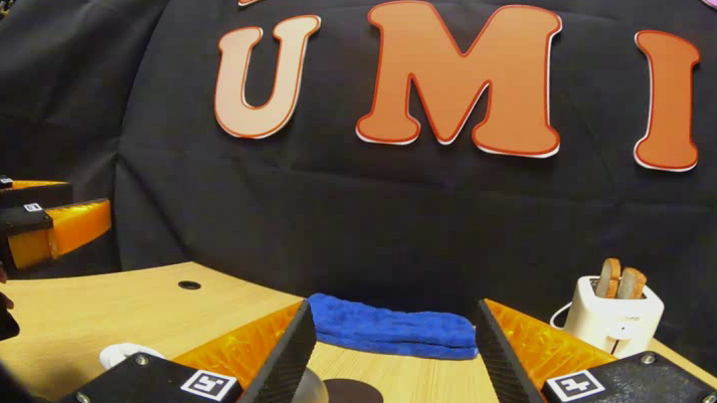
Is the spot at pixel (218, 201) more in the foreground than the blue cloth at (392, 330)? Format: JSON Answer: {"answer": false}
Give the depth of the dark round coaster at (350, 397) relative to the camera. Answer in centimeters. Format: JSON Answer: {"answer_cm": 34.6}
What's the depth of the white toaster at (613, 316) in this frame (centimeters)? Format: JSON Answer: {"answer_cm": 26.6}
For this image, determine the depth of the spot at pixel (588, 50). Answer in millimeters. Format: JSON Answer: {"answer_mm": 370}
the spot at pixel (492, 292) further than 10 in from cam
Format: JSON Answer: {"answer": true}
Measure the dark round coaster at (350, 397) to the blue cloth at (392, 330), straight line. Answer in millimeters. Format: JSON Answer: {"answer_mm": 157}
